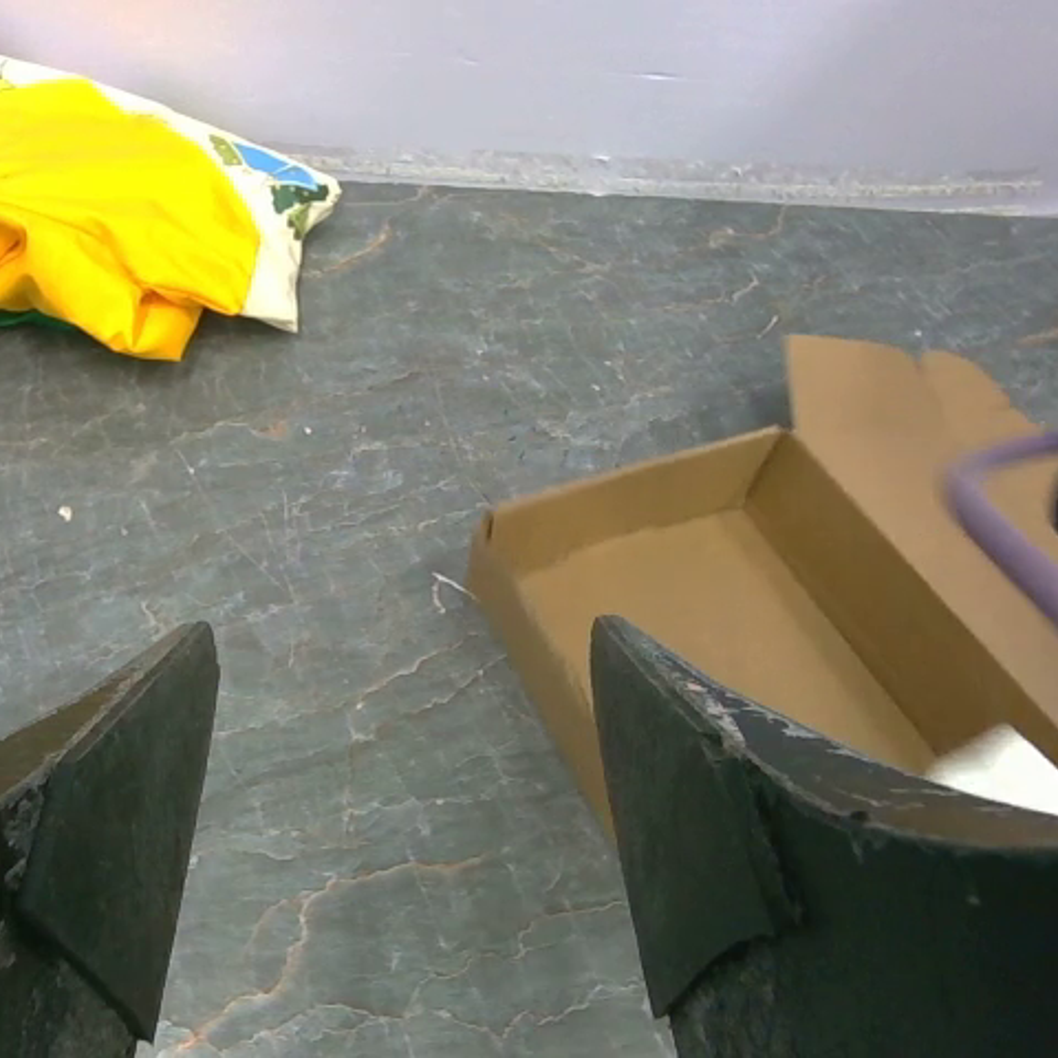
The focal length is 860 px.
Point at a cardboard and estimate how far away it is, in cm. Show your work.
Position in the image: (801, 560)
Endpoints: (484, 606), (976, 551)
Size in pixels = √((976 - 484)² + (606 - 551)²) = 495 px
Real size ≈ 25.1 cm
Distance from the camera = focal length × real size / size in pixels = 860 × 25.1 / 495 = 43.6 cm
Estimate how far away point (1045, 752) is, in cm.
37.8
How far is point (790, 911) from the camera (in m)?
0.07
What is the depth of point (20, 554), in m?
0.44
